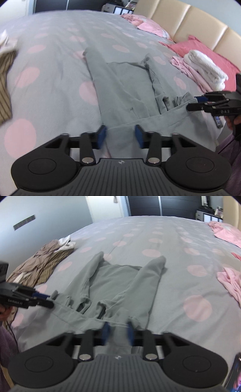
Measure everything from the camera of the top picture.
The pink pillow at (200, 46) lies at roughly 66.8 cm from the camera.
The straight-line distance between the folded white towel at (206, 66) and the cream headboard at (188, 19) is 84.5 cm.
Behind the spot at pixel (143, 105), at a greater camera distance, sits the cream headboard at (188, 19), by 55.9 cm.
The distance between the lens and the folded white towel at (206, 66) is 38.3 cm.
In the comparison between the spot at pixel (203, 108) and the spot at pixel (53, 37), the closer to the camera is the spot at pixel (203, 108).
